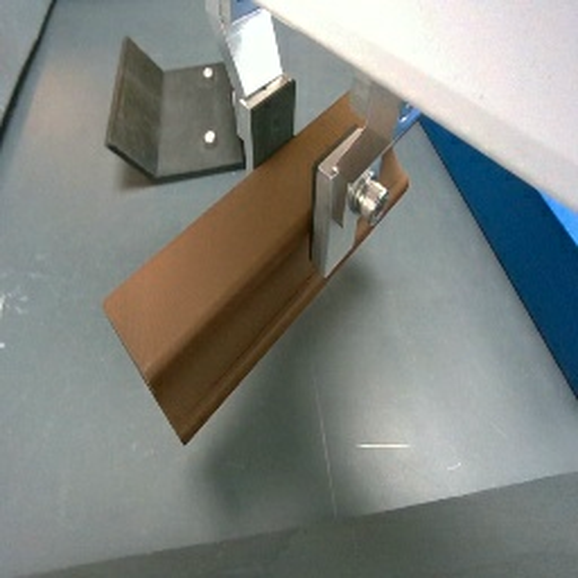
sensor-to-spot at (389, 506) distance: 7 in
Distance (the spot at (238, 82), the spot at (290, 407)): 5 in
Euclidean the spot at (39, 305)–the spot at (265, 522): 7 in
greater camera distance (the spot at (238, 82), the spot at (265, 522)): the spot at (265, 522)
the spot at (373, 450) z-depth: 8 in
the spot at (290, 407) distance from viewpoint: 8 in
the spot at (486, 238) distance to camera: 10 in
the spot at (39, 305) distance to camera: 10 in
